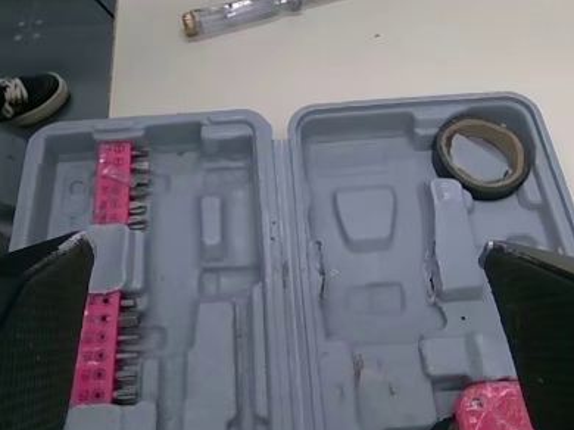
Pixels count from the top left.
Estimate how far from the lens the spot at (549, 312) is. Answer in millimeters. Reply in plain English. The spot at (549, 312) has a depth from the camera of 84 mm.
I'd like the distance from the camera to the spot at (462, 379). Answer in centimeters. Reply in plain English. The spot at (462, 379) lies at roughly 22.9 cm from the camera.
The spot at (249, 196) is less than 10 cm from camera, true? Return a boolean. false
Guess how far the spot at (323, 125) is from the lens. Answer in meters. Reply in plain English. The distance from the camera to the spot at (323, 125) is 0.285 m.
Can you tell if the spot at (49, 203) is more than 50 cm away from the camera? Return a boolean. false
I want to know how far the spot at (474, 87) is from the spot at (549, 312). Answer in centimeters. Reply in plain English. The actual distance between the spot at (474, 87) and the spot at (549, 312) is close to 25.9 cm.
